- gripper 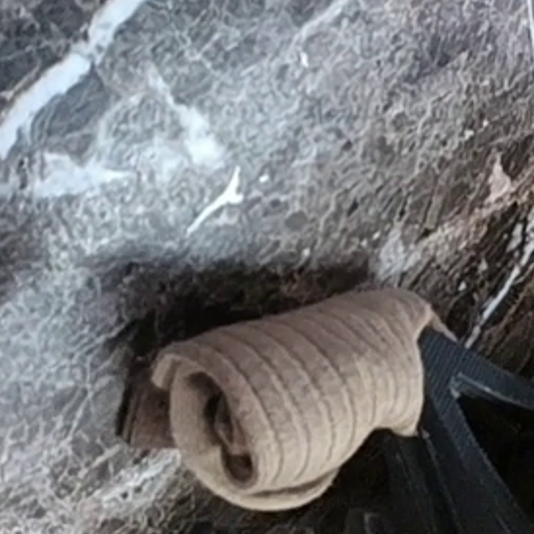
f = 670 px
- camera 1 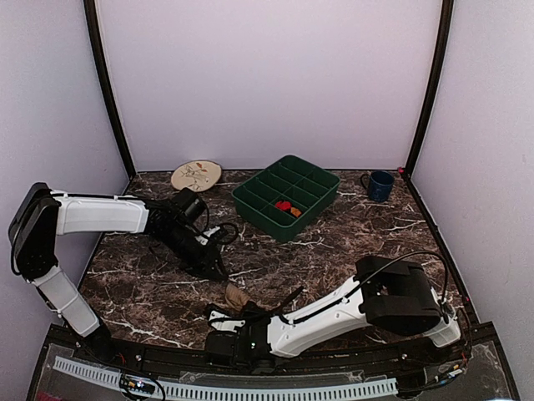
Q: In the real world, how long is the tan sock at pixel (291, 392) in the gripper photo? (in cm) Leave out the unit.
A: 7.2
